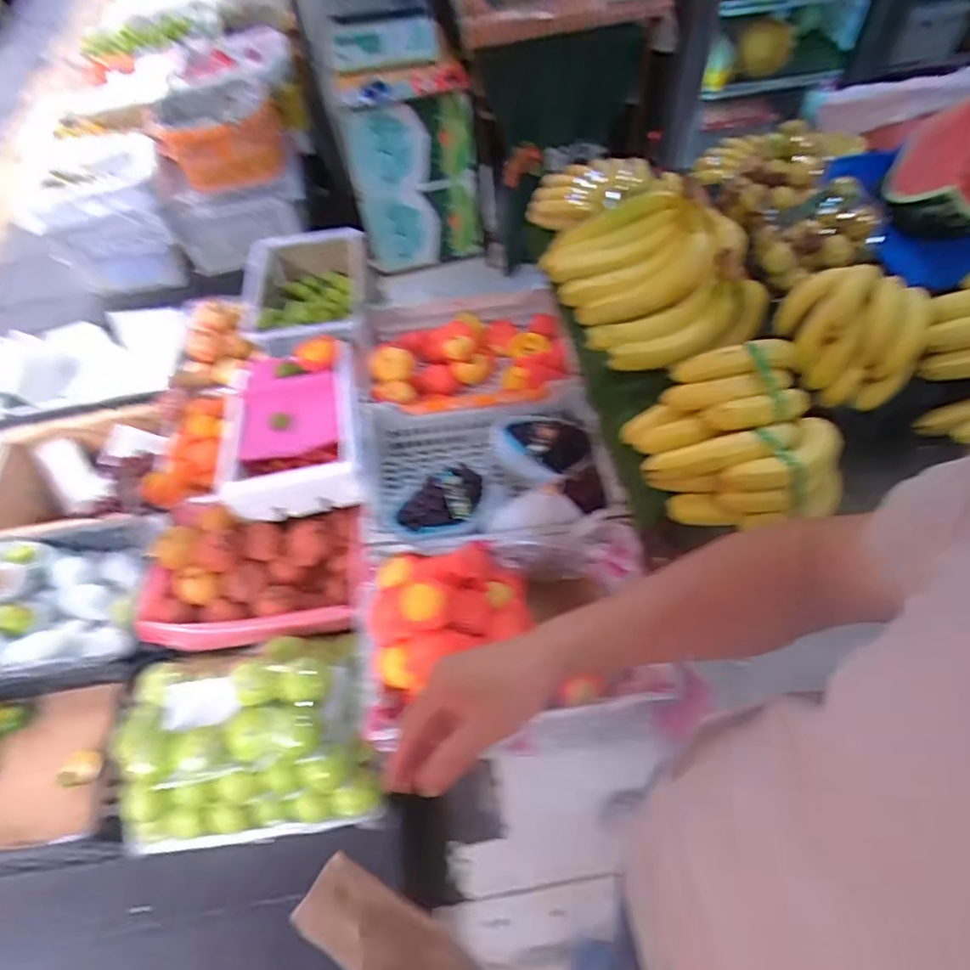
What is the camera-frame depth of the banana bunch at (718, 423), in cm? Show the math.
Edge pixels: (621, 437), (842, 437)
Real size across the view ≈ 27.3 cm
Apparent size = 842 - 621 = 221 px
Focal length ≈ 630 px
Distance from the camera = focal length * real size / apparent size = 630 * 27.3 / 221 = 77.8 cm
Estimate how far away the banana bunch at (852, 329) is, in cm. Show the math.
Edge pixels: (772, 324), (931, 324)
Real size across the view ≈ 20.5 cm
Apparent size = 931 - 772 = 159 px
Distance from the camera = focal length * real size / apparent size = 630 * 20.5 / 159 = 81.2 cm
